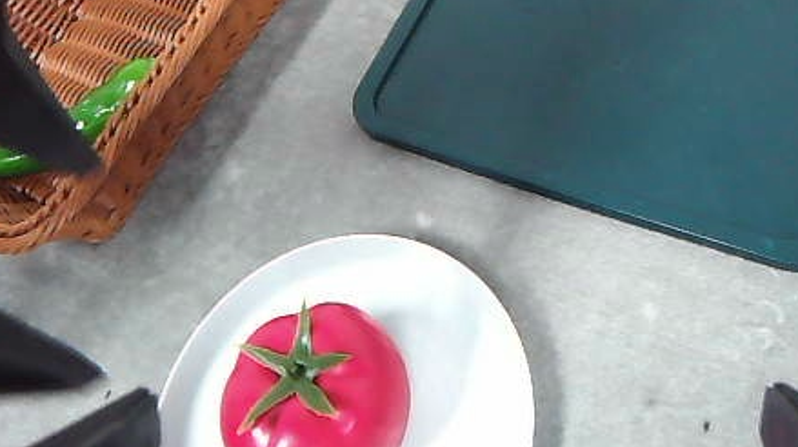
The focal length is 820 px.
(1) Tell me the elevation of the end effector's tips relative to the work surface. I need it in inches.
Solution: The drop is 9.5 inches.
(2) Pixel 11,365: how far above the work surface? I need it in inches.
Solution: It's 6.8 inches up.
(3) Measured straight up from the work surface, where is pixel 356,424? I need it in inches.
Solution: Its height is 2.2 inches.
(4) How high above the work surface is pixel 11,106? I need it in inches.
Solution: Its height is 6.9 inches.
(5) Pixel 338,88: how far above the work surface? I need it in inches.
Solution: Its height is 0.0 inches.
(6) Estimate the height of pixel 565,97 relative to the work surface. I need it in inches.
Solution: It's 0.0 inches up.
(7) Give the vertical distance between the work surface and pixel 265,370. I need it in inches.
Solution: It's 2.5 inches up.
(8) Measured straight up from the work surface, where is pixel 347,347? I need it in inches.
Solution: It's 2.4 inches up.
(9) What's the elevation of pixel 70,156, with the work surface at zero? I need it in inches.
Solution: Its height is 5.8 inches.
